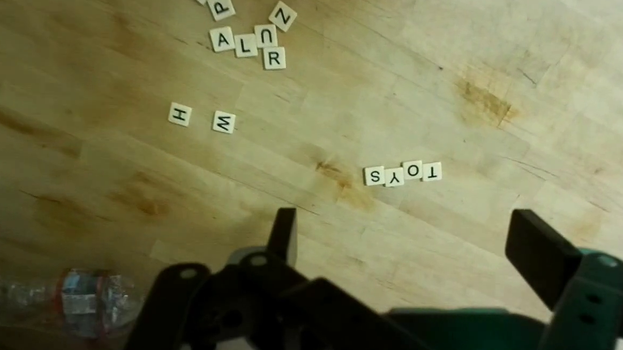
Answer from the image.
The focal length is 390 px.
If you measured from the camera, would the point at [187, 25] or the point at [67, 321] be closer?

The point at [187, 25].

Estimate depth: the point at [504, 199]. I need it in centimetres.

About 39.4 cm.

What's the depth to the point at [130, 17]? I need it in centimetres.

About 35.0 cm.

distance from camera to the point at [88, 170]? I need it in centimetres.

About 39.5 cm.

How far off is the point at [307, 282] from whoever took this picture? I need it in centimetres.

About 9.7 cm.

Give the 3D distance separating the point at [308, 198] and the point at [88, 170]. I need it in centimetres.

About 21.8 cm.

i need the depth for the point at [308, 198]
I need it in centimetres.

About 39.9 cm.

